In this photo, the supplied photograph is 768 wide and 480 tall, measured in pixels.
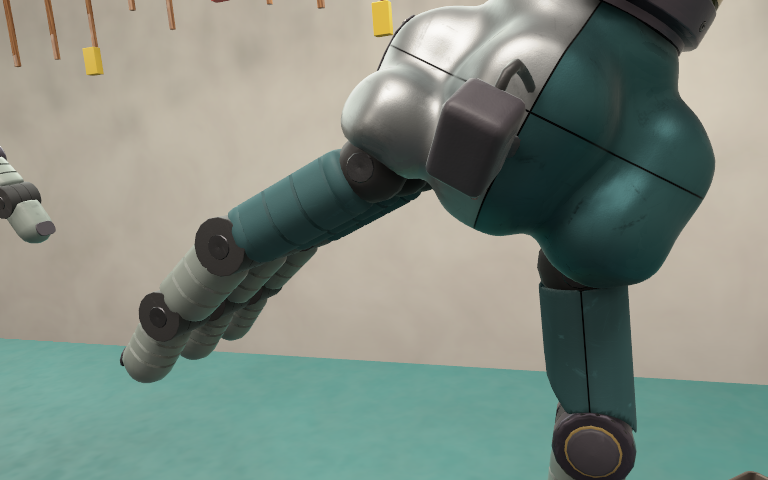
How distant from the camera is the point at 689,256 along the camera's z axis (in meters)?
1.673

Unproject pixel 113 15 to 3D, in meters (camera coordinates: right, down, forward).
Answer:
(-1.064, -0.883, 2.188)

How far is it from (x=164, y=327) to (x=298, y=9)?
187.0 centimetres

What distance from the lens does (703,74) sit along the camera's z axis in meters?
1.575

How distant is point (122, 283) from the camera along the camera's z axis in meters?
2.428

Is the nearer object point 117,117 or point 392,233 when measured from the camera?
point 392,233

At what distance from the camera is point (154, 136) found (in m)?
2.230

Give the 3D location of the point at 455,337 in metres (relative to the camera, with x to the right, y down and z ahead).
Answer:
(0.253, 0.345, 1.967)

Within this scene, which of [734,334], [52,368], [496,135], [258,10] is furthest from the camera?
[258,10]

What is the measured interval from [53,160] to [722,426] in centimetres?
259.5

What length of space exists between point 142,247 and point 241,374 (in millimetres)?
1405

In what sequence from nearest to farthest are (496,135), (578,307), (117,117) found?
(496,135), (578,307), (117,117)

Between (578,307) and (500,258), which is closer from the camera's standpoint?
(578,307)

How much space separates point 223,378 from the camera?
116.1 cm

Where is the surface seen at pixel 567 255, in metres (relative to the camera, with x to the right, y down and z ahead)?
(0.070, 0.006, 0.211)

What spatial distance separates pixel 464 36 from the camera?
22.9 centimetres

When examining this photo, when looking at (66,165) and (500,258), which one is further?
(66,165)

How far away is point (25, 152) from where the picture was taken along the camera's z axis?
97.35 inches

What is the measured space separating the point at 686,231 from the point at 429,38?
66.31 inches

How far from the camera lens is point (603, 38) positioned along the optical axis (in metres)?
0.195

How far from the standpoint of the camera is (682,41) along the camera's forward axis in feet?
0.699

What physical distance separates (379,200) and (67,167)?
2585mm

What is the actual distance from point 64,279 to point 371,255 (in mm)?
1511
